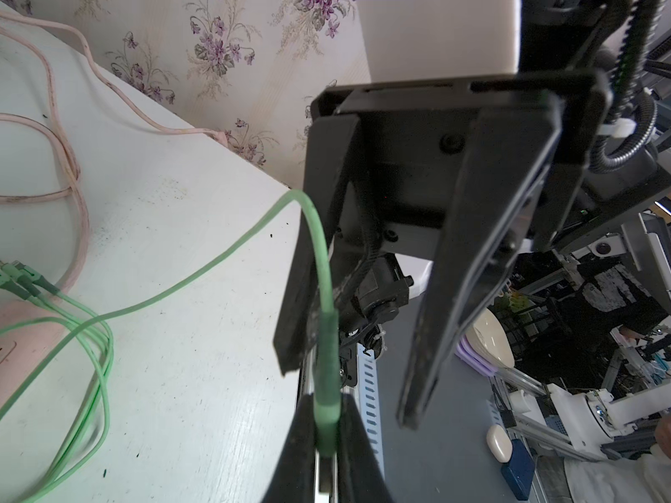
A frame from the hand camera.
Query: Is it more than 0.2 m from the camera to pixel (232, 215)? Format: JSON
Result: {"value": true}
